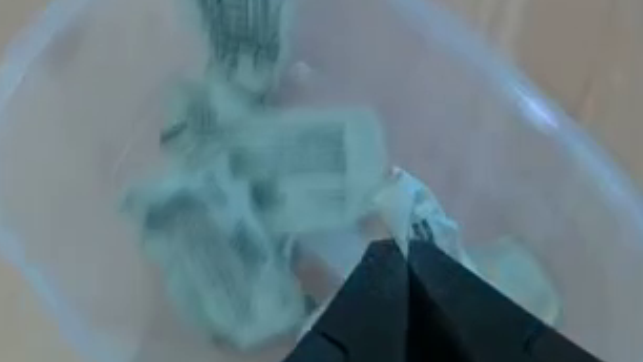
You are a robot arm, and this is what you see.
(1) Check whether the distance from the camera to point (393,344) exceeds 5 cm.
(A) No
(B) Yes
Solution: B
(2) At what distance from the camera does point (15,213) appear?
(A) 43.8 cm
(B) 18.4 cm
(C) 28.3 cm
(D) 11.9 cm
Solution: B
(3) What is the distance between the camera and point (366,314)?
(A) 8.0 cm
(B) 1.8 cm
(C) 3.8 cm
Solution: A
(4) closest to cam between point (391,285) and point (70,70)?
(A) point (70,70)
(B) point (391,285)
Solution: B
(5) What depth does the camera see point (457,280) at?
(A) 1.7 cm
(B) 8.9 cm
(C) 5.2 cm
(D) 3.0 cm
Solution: B
